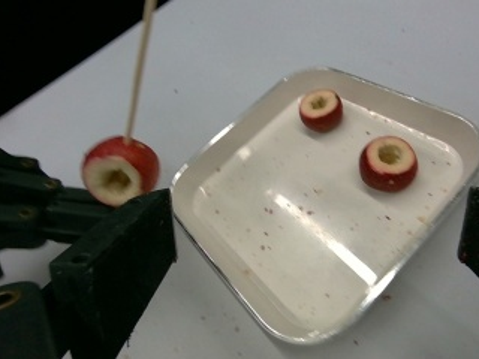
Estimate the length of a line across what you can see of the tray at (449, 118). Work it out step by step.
Real size ≈ 15.1 cm
Edges: (229, 284), (414, 99)
Apparent size = sqrt((414 - 229)^2 + (284 - 99)^2) = 262 px
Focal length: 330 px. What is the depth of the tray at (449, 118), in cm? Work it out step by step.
Depth = focal length * real size / apparent size = 330 * 15.1 / 262 = 19.0 cm
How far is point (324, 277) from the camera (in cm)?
16.7
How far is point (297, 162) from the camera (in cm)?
21.6
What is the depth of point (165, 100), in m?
0.319
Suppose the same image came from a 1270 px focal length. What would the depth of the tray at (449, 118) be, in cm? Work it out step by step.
Depth = focal length * real size / apparent size = 1270 * 15.1 / 262 = 73.2 cm
